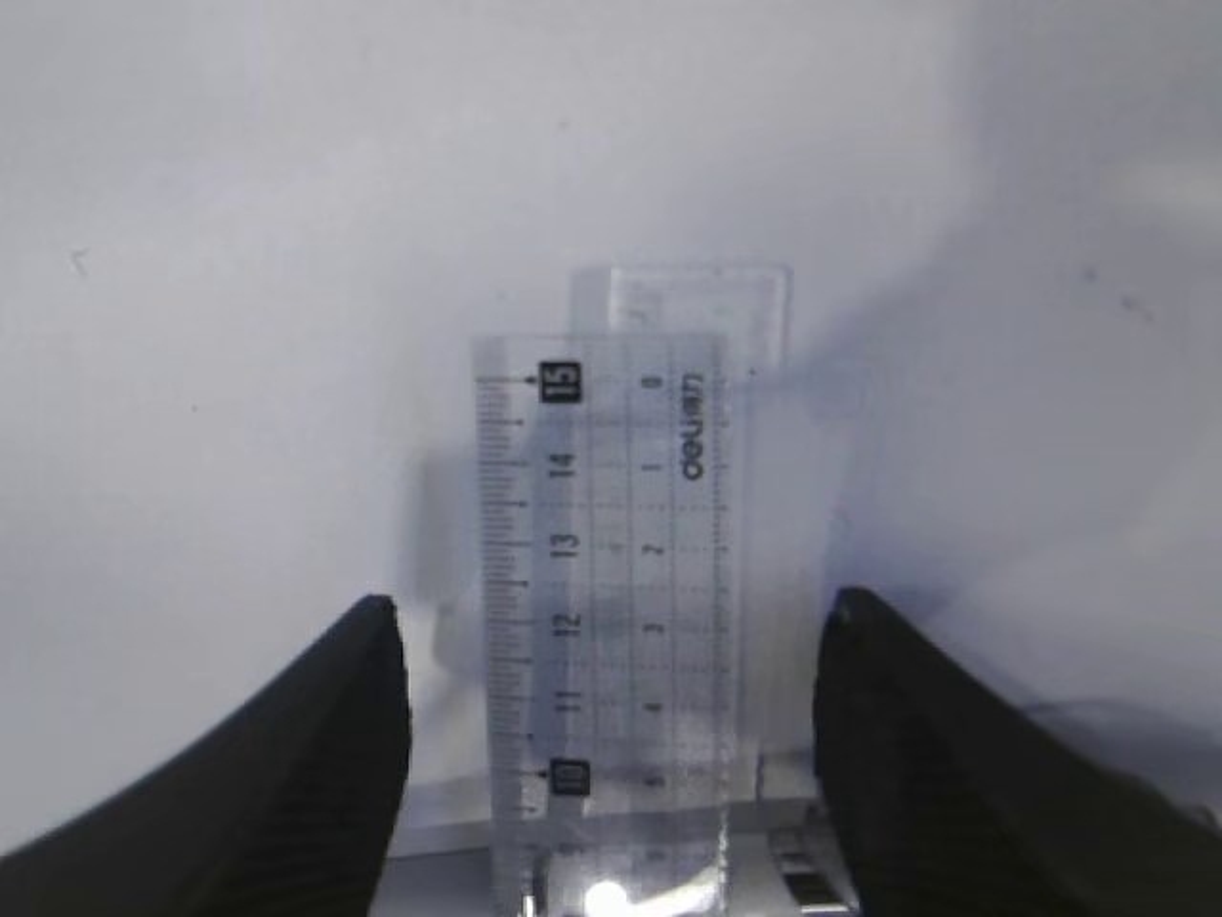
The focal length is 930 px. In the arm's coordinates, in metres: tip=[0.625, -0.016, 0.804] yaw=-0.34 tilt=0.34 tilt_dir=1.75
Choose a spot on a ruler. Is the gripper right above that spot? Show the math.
Ruler: at (610, 572)
Spot straight below the gripper: (606, 618)
Gap right in the picture: about 0.000 m
Gap up in the picture: about 0.008 m
Picture right, in the arm's axes = (cos(yaw), sin(yaw)) = (cos(-0.34), sin(-0.34)) = (0.943, -0.333)
Picture up, in the arm's axes = (-sin(yaw), cos(yaw)) = (0.333, 0.943)
Move = gap right * picture right + gap up * picture up = 0.000 * (0.943, -0.333) + 0.008 * (0.333, 0.943) = (0.003, 0.008) m
New position = tip + move = (0.625, -0.016) + (0.003, 0.008) = (0.628, -0.008) m
Distance to move = sqrt(0.003^2 + 0.008^2) = 0.009 m
Lined up (within 0.02 m)? 0.009 < 0.02, so yes
